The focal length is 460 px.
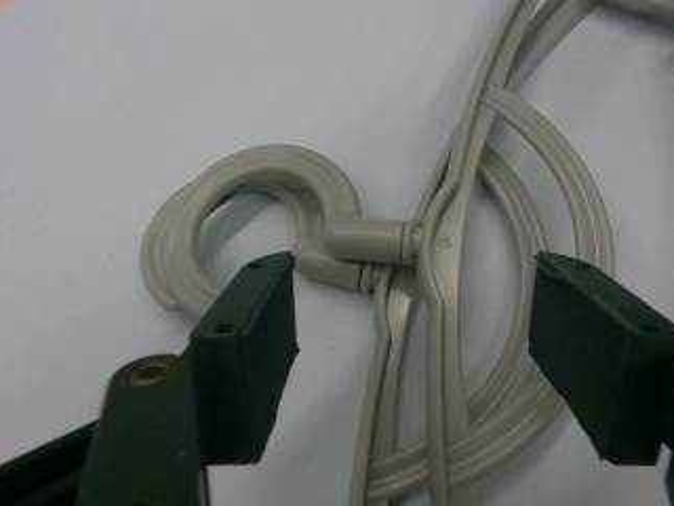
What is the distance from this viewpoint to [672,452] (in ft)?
0.208

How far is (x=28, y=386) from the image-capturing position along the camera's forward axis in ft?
0.515

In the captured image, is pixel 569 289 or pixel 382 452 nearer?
pixel 569 289

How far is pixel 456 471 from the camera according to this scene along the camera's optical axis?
12.0 cm

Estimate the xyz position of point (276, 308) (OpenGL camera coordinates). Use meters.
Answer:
(-0.011, -0.010, -0.087)

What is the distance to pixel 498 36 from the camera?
176 mm

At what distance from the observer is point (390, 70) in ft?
0.643

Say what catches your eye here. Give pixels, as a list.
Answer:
- hanger necks (373, 243)

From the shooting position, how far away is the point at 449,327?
0.129m

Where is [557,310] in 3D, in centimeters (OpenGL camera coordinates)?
(4.3, -1.1, -8.5)

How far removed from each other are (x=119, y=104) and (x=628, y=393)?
0.220 meters

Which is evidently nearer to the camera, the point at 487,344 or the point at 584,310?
the point at 584,310

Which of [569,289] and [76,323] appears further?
[76,323]

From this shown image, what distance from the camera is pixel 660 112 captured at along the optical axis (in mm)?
165

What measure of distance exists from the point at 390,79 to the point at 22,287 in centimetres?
16.3

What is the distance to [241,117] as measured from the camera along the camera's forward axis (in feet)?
0.646

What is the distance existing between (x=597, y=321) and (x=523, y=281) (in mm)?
71

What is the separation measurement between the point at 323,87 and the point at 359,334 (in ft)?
0.361
